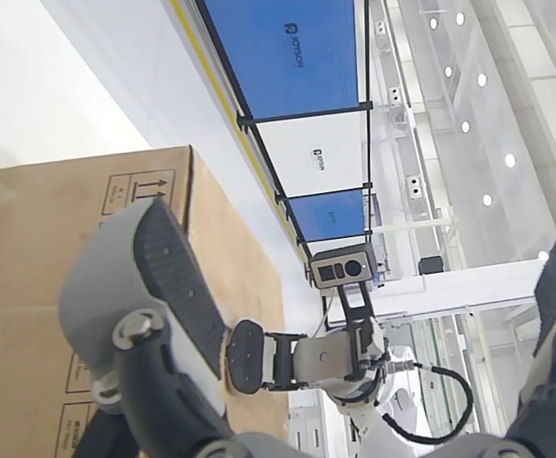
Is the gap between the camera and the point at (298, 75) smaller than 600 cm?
yes
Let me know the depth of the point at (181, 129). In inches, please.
about 89.8 in
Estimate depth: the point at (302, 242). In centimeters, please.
about 533.5 cm
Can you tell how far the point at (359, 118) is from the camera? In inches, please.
about 132.9 in
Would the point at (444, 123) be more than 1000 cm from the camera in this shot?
no
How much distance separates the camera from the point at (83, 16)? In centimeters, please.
about 151.4 cm
